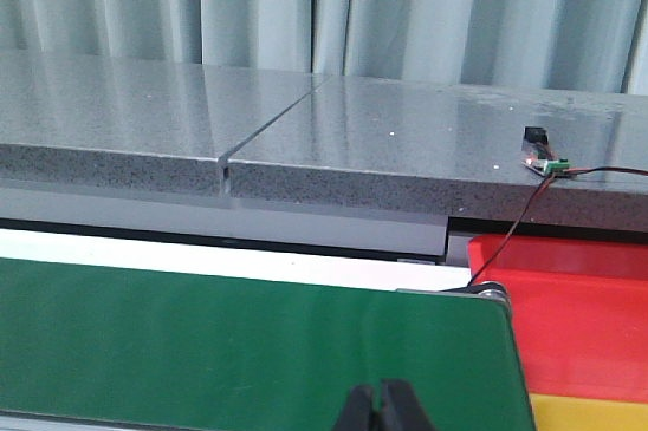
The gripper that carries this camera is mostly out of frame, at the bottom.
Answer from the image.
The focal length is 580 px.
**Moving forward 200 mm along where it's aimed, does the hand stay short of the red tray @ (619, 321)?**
yes

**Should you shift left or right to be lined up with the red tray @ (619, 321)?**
right

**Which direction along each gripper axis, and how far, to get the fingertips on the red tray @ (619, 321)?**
208 mm to the right / 151 mm down / 368 mm forward

